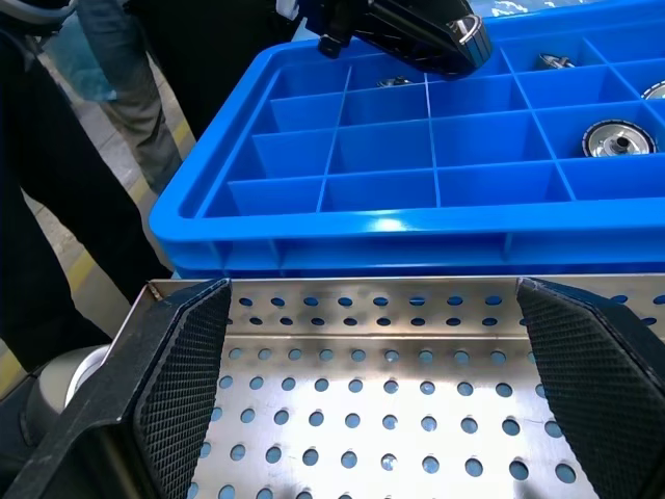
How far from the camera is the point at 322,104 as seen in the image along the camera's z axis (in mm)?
298

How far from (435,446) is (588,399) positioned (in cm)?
9.3

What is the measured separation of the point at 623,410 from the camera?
66 mm

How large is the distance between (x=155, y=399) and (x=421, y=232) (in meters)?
0.12

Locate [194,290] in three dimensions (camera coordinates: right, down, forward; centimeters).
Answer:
(-2.8, 0.9, 8.9)

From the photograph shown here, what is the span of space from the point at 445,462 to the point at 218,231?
127mm

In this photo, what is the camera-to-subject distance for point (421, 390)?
0.563 ft

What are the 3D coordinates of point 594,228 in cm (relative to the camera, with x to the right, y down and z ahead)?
(9.5, -0.7, 14.3)

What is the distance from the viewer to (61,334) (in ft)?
2.67

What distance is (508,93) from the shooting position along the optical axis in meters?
0.28

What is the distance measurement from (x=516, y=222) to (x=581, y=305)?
77 millimetres

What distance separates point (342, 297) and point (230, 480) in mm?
85

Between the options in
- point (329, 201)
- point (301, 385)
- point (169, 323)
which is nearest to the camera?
point (169, 323)

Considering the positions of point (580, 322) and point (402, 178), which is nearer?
point (580, 322)

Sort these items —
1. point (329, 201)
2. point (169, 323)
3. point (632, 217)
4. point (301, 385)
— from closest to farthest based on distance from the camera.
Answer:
point (169, 323) < point (632, 217) < point (301, 385) < point (329, 201)

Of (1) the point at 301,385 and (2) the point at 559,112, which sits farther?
(2) the point at 559,112

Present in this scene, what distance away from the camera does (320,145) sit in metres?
0.27

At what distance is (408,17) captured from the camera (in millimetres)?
208

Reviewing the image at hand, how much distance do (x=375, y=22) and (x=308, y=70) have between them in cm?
12.4

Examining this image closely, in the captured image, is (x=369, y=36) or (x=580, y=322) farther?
(x=369, y=36)

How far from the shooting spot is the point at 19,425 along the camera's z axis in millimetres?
278

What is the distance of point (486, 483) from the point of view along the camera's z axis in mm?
143

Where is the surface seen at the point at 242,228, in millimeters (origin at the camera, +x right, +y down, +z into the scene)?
(-35, -9, 172)
